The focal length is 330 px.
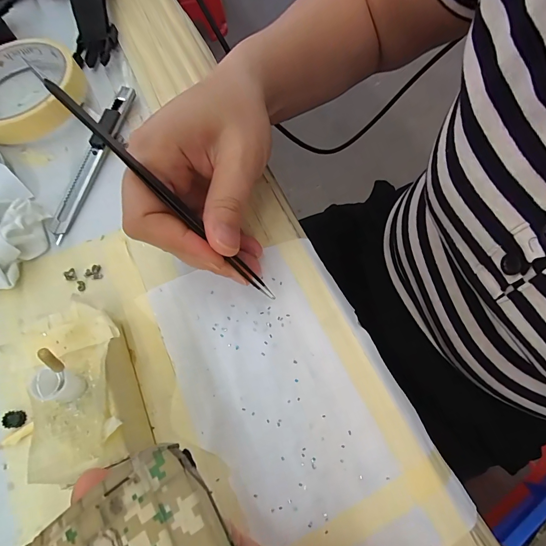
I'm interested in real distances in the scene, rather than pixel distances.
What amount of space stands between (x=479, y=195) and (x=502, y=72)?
0.192 ft

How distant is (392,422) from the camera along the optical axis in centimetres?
16.7

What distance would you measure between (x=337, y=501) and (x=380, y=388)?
6.2 cm

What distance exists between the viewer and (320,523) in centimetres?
14.8

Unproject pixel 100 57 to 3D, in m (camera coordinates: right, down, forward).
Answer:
(-0.133, -0.167, 0.291)

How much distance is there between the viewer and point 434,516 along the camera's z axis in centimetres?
14.3

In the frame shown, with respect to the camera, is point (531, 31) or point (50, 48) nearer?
point (531, 31)

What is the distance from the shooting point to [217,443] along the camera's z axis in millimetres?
168

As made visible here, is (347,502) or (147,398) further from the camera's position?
(147,398)

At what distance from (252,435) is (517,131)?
0.684ft

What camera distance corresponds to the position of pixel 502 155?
6.72 inches

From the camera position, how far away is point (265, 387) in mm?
179

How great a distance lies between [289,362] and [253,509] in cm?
7.6

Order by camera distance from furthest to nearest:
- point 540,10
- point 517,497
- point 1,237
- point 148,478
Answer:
point 517,497
point 1,237
point 540,10
point 148,478

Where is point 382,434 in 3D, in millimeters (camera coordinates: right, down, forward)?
(59, 87, 164)

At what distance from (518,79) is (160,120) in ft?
0.573

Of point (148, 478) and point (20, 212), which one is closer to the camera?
point (148, 478)

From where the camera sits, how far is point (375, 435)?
0.536ft

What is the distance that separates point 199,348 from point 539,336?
193 millimetres

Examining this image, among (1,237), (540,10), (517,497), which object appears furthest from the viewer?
(517,497)

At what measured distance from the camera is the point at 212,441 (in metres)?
0.168

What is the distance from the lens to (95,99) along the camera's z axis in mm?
290

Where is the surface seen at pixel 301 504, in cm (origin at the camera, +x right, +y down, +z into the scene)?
(1.5, 11.7, 15.3)
